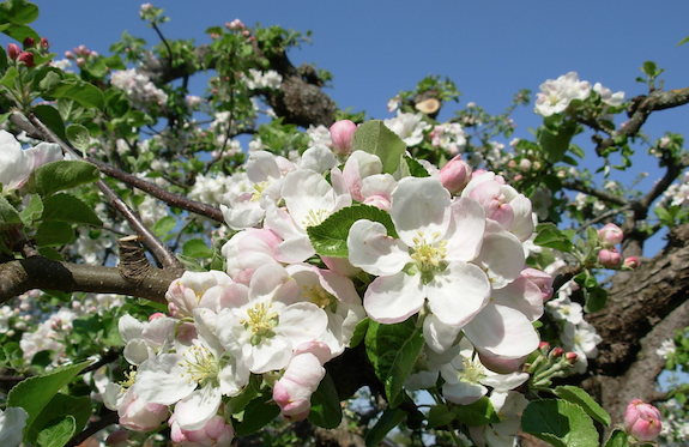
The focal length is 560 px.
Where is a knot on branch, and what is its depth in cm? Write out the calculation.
Position in the image: (133, 260)
Edge pixels: (127, 236), (138, 283)
Span in the image = sqrt((138 - 127)^2 + (283 - 236)^2) = 48 px
True span ≈ 1.9 cm
Distance = focal length * true span / span in the image = 560 * 1.9 / 48 = 22.2 cm
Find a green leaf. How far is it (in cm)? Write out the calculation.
Position in the image: (393, 355)
Edge pixels: (392, 406), (394, 324)
Span in the image = sqrt((394 - 392)^2 + (406 - 324)^2) = 82 px
True span ≈ 2.5 cm
Distance = focal length * true span / span in the image = 560 * 2.5 / 82 = 17.1 cm
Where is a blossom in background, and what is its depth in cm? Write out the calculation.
Position in the image: (561, 94)
Edge pixels: (536, 107), (585, 80)
Span in the image = sqrt((585 - 536)^2 + (107 - 80)^2) = 56 px
True span ≈ 5.0 cm
Distance = focal length * true span / span in the image = 560 * 5.0 / 56 = 50.0 cm
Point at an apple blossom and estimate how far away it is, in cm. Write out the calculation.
Position in the image: (301, 380)
Edge pixels: (284, 416), (319, 342)
Span in the image = sqrt((319 - 284)^2 + (416 - 342)^2) = 82 px
True span ≈ 2.5 cm
Distance = focal length * true span / span in the image = 560 * 2.5 / 82 = 17.1 cm
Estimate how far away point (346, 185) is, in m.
0.201
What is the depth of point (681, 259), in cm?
48.6
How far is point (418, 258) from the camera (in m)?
0.174
